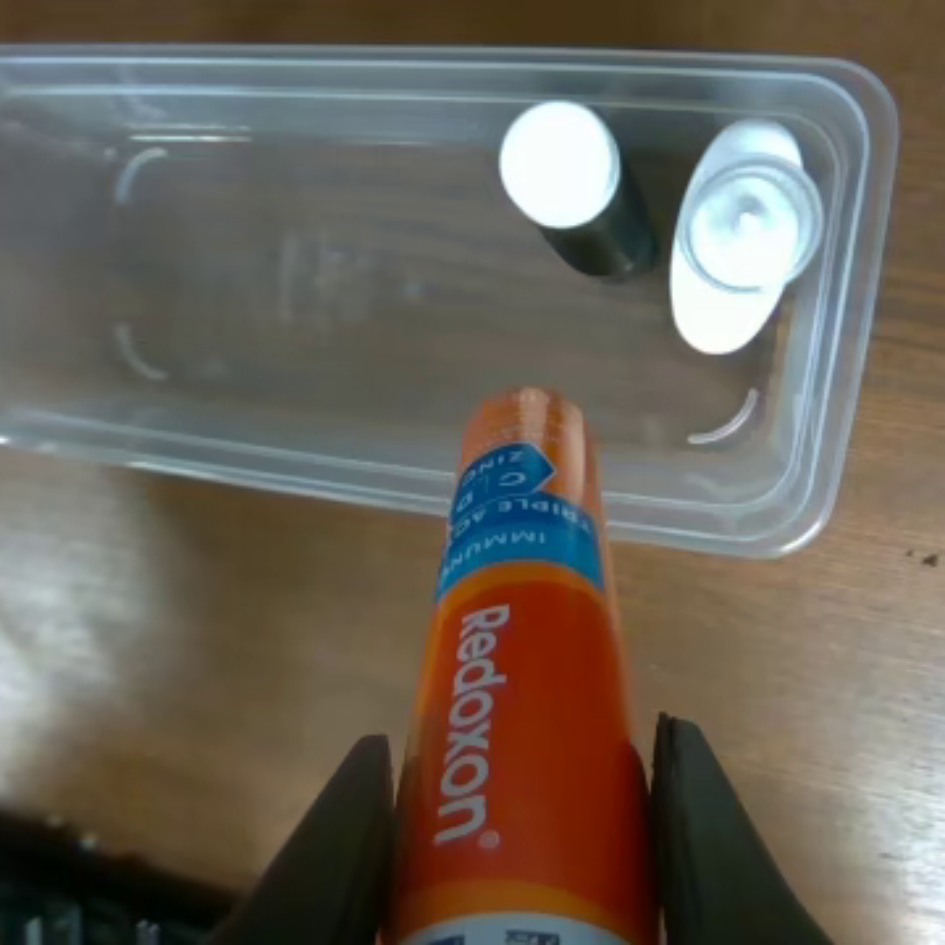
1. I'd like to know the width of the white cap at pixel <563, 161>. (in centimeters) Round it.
That'd be about 3 centimeters.
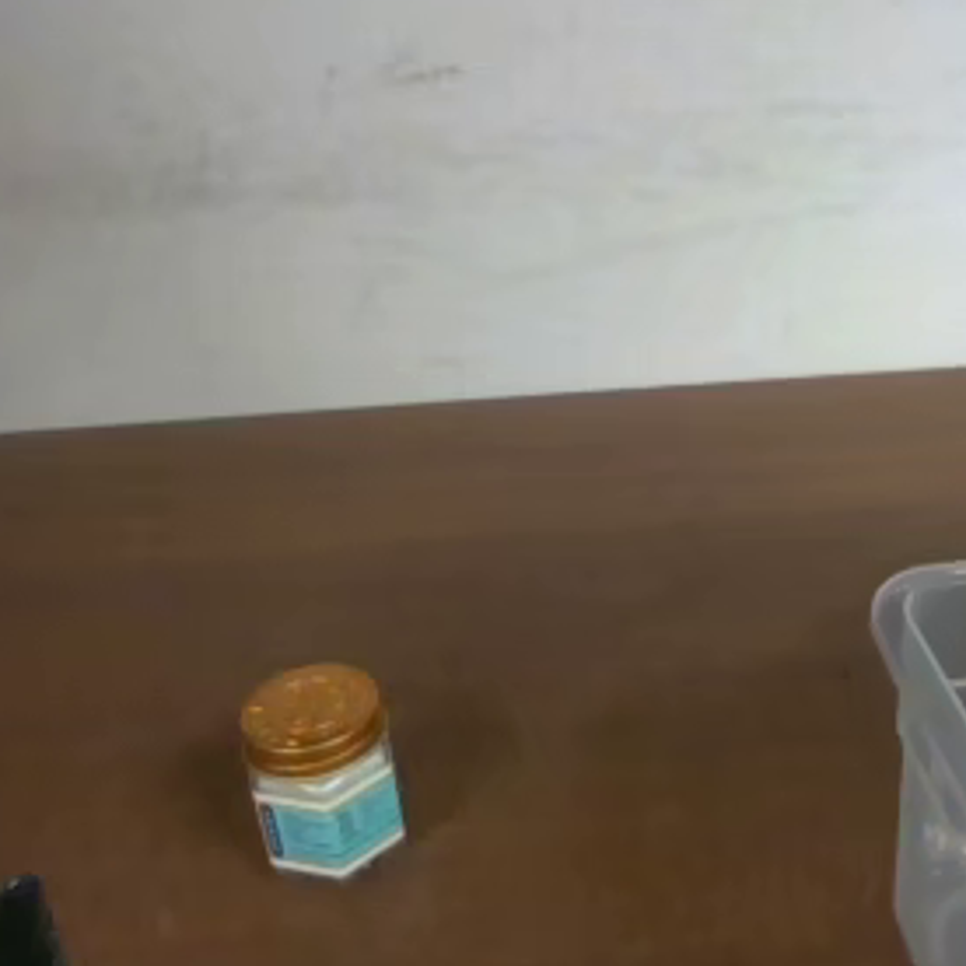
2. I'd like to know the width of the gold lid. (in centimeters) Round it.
That'd be about 4 centimeters.
